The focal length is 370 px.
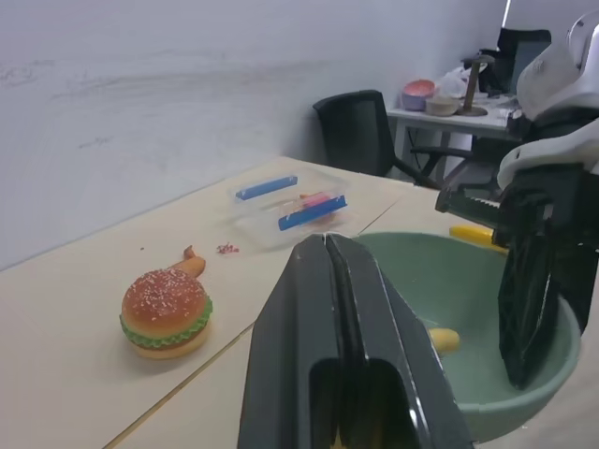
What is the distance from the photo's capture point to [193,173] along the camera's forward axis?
2.450 feet

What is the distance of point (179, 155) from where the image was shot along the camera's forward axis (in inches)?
28.11

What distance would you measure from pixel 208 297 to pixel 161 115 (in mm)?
427

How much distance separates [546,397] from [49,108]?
0.652m

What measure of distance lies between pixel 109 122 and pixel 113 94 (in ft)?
0.150

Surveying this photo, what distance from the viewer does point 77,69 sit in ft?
1.792

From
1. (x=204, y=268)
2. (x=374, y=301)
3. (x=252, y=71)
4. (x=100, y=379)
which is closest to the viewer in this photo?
(x=374, y=301)

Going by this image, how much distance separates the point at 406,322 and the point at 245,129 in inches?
31.59

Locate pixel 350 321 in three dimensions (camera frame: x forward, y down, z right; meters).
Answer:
(0.063, 0.016, 0.009)

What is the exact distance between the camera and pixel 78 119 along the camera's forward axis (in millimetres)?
567

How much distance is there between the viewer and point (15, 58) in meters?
0.487

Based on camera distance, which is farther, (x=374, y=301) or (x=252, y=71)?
(x=252, y=71)

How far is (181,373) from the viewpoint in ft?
1.133

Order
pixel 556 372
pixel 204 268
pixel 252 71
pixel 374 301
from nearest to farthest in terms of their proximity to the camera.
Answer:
pixel 374 301, pixel 556 372, pixel 204 268, pixel 252 71

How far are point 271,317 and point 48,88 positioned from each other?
24.43 inches

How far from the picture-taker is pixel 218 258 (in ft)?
1.752

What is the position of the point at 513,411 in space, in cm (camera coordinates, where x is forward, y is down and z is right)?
(14.4, 7.4, 8.5)

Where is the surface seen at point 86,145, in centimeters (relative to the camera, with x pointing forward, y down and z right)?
(58.6, -13.0, -34.1)

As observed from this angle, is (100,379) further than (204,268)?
No

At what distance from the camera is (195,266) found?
49.6cm

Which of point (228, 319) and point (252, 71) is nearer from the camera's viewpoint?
point (228, 319)

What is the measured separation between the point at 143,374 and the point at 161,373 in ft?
0.055

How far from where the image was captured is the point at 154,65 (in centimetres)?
63.8
